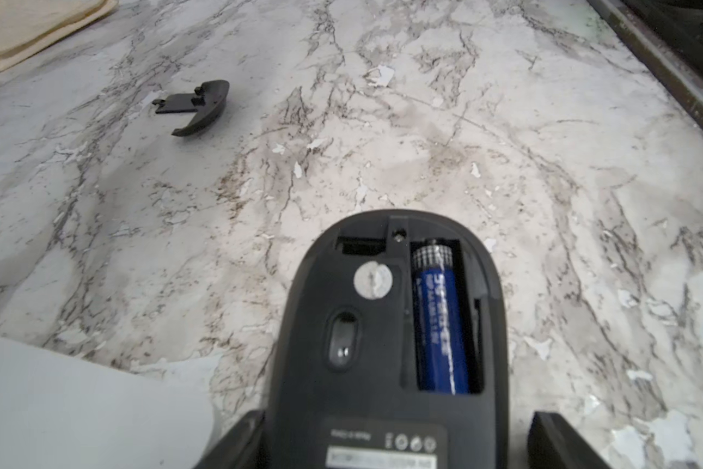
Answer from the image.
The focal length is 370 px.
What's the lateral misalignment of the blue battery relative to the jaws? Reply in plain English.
The left/right gap between the gripper fingers and the blue battery measures 1.0 centimetres to the right.
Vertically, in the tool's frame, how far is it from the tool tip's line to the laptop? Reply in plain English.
For the arm to point straight at the laptop, its up/down shift in the gripper's own frame is 1.4 centimetres down.
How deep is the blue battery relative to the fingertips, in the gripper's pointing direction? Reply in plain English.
Along the gripper's pointing direction, the blue battery lies ahead of the fingertips by 1.0 centimetres.
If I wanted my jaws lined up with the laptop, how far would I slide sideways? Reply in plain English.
With respect to the gripper tips, the lateral displacement of the laptop is 10.9 centimetres to the left.
